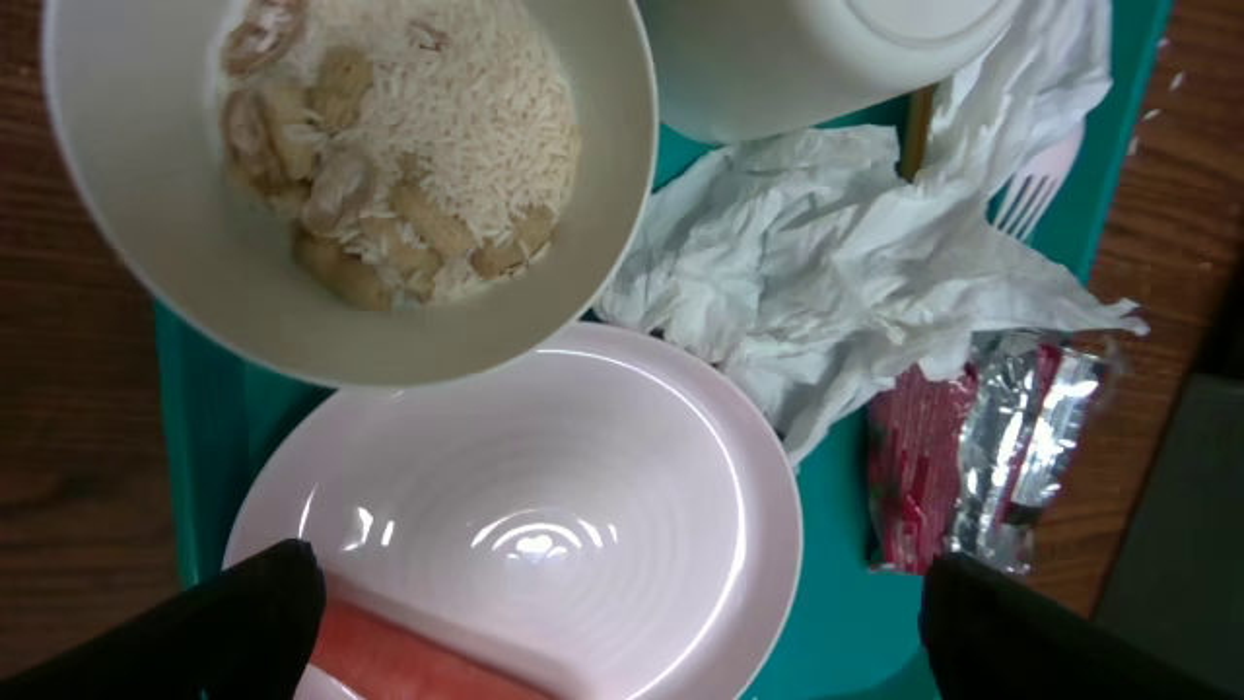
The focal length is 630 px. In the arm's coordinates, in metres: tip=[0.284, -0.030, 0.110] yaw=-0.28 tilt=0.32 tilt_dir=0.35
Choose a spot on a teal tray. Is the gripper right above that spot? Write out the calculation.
Teal tray: at (848, 654)
Where the gripper would land: (532, 367)
Gap right in the image: about 0.135 m
Gap up in the image: about -0.145 m
Image right, in the arm's axes = (cos(yaw), sin(yaw)) = (cos(-0.28), sin(-0.28)) = (0.961, -0.276)
Image up, in the arm's axes = (-sin(yaw), cos(yaw)) = (0.276, 0.961)
Move = gap right * image right + gap up * image up = 0.135 * (0.961, -0.276) + (-0.145) * (0.276, 0.961) = (0.090, -0.177) m
New position = tip + move = (0.284, -0.030) + (0.090, -0.177) = (0.374, -0.207) m
Length of the move = sqrt(0.090^2 + (-0.177)^2) = 0.199 m
Lined up (within 0.02 m)? 0.199 >= 0.02, so no
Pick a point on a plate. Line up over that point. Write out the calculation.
Plate: at (551, 498)
Where the gripper would land: (532, 367)
Gap right in the image: about 0.005 m
Gap up in the image: about -0.049 m
Image right, in the arm's axes = (cos(yaw), sin(yaw)) = (cos(-0.28), sin(-0.28)) = (0.961, -0.276)
Image up, in the arm's axes = (-sin(yaw), cos(yaw)) = (0.276, 0.961)
Move = gap right * image right + gap up * image up = 0.005 * (0.961, -0.276) + (-0.049) * (0.276, 0.961) = (-0.009, -0.048) m
New position = tip + move = (0.284, -0.030) + (-0.009, -0.048) = (0.275, -0.078) m
Length of the move = sqrt((-0.009)^2 + (-0.048)^2) = 0.049 m
Already lined up (within 0.02 m)? 0.049 >= 0.02, so no
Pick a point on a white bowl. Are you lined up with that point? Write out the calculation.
White bowl: at (201, 242)
Where the gripper would land: (532, 367)
Gap right in the image: about -0.078 m
Gap up in the image: about 0.043 m
Image right, in the arm's axes = (cos(yaw), sin(yaw)) = (cos(-0.28), sin(-0.28)) = (0.961, -0.276)
Image up, in the arm's axes = (-sin(yaw), cos(yaw)) = (0.276, 0.961)
Move = gap right * image right + gap up * image up = -0.078 * (0.961, -0.276) + 0.043 * (0.276, 0.961) = (-0.063, 0.063) m
New position = tip + move = (0.284, -0.030) + (-0.063, 0.063) = (0.221, 0.033) m
Length of the move = sqrt((-0.063)^2 + 0.063^2) = 0.089 m
Lined up (within 0.02 m)? 0.089 >= 0.02, so no
